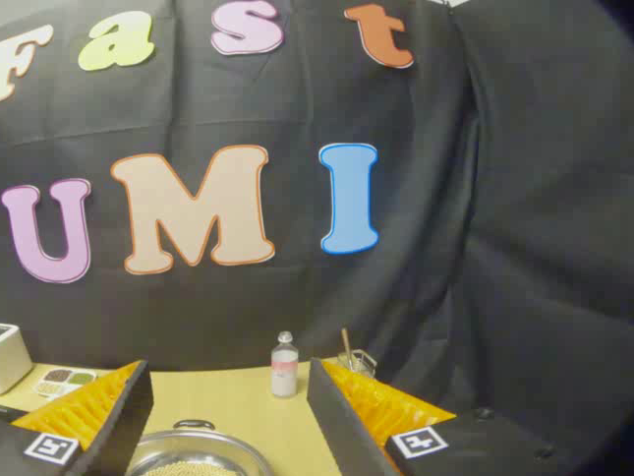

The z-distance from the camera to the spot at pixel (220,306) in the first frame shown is 0.718m.
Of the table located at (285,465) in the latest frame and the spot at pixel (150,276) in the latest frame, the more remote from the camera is the spot at pixel (150,276) in the latest frame.
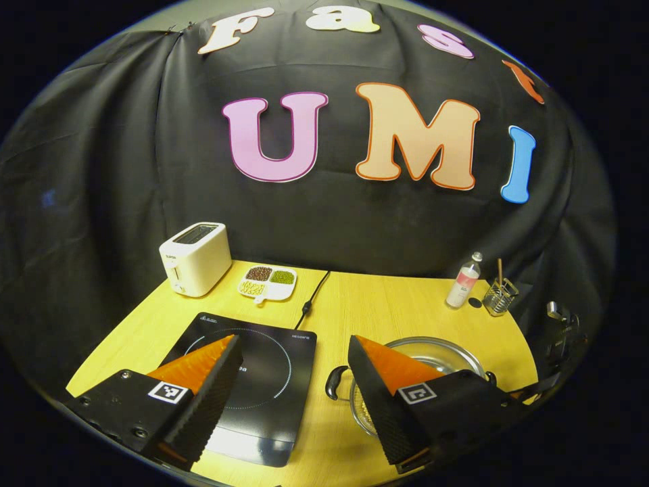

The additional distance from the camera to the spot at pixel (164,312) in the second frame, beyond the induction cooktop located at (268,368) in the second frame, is 0.123m.
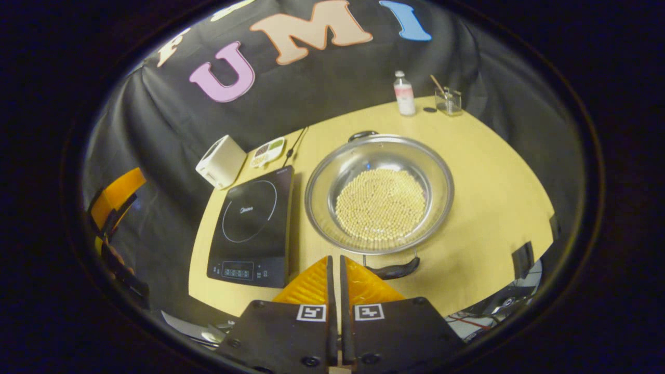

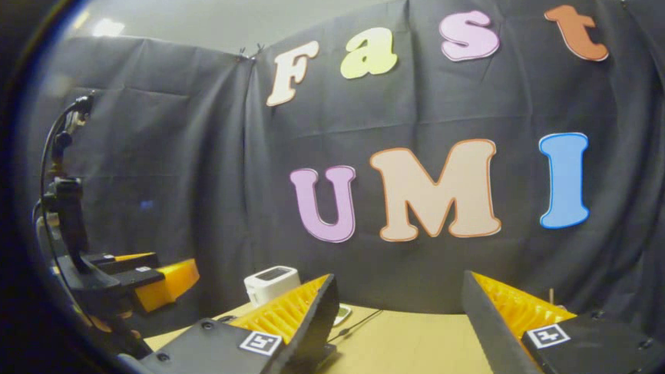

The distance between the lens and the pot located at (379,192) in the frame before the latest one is 0.346m.
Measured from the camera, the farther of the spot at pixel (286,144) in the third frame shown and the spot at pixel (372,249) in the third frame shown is the spot at pixel (286,144) in the third frame shown.
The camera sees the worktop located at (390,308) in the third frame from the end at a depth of 0.535m.
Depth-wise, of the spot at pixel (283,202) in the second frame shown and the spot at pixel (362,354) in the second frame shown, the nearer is the spot at pixel (362,354) in the second frame shown.
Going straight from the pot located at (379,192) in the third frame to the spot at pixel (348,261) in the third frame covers 0.242m.
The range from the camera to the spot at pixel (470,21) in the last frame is 0.503m.
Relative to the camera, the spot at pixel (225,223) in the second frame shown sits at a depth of 0.645m.
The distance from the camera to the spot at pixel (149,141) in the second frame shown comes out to 0.478m.
